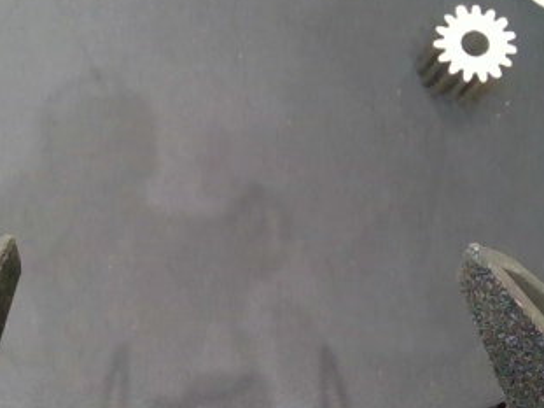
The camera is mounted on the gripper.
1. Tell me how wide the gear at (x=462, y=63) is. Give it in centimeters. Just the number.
3.6
